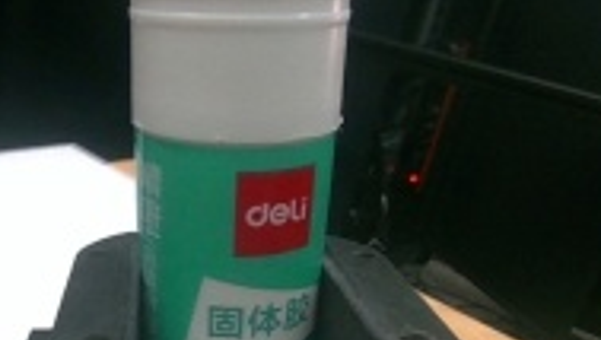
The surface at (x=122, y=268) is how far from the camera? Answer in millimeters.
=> It's roughly 88 mm from the lens.
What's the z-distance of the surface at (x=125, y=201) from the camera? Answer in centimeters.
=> The depth is 51.0 cm.
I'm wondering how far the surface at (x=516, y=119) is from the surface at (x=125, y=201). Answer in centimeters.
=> Roughly 157.5 cm.
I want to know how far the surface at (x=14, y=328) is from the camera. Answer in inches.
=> 12.6 in from the camera.
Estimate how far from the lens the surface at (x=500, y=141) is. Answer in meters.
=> I'd estimate 1.970 m.
